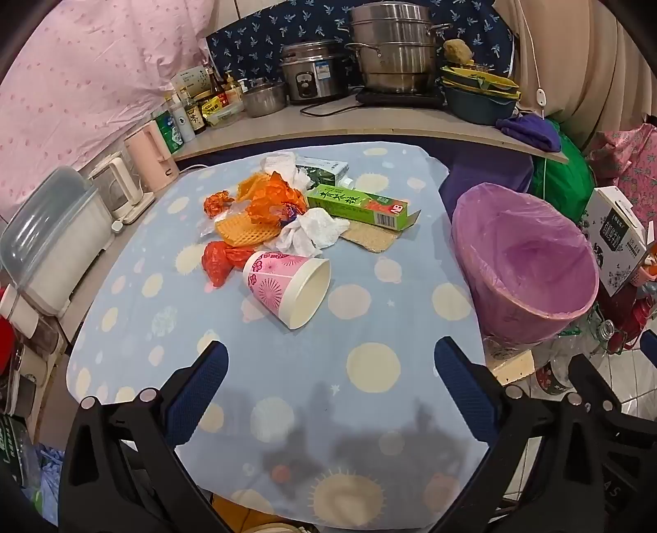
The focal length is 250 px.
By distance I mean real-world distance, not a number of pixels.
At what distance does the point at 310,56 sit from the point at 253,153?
17.43 inches

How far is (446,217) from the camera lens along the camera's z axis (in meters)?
0.359

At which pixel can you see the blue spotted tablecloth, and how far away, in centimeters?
(370, 328), 26.0 centimeters

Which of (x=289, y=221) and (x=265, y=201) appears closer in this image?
(x=265, y=201)

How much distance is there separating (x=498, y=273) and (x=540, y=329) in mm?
221

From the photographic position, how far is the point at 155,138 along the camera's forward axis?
59.8 cm

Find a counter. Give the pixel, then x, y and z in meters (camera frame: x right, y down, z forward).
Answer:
(329, 123), at (0.000, -0.393, 0.619)

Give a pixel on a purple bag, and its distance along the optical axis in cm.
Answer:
[526, 263], 38.2 cm

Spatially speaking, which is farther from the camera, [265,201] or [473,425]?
[265,201]

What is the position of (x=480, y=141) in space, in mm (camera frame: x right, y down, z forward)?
(363, -300, 473)

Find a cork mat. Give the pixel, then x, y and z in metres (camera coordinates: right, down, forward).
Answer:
(370, 240), at (0.055, -0.034, 0.333)

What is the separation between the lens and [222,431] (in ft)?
0.654

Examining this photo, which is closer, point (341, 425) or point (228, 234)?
point (341, 425)

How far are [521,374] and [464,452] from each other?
1.121ft

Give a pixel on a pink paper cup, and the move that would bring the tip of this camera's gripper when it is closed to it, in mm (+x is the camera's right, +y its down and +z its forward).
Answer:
[288,289], offset (-41, -11, 118)

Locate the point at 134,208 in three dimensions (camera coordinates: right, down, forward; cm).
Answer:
(-61.5, -18.1, 61.1)

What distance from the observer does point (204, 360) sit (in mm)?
86

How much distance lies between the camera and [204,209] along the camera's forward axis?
433mm

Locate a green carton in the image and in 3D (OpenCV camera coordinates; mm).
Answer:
(361, 205), at (44, -82, 334)

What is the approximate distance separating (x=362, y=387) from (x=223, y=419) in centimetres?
14.6

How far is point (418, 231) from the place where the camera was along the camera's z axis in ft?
1.132

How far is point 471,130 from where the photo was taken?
49.6 centimetres

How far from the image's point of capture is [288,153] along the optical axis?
15.11 inches
